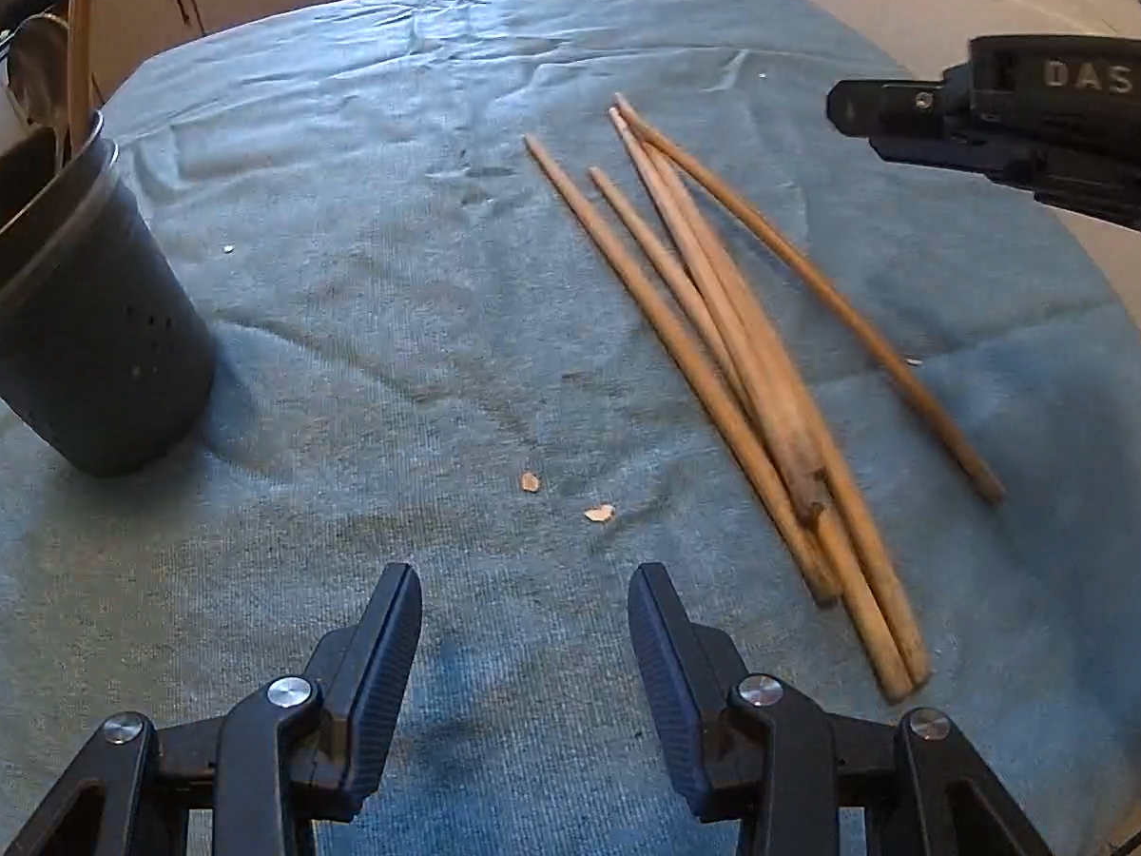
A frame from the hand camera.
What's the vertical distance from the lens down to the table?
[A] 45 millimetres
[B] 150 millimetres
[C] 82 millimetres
[B] 150 millimetres
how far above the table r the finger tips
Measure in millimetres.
21 millimetres
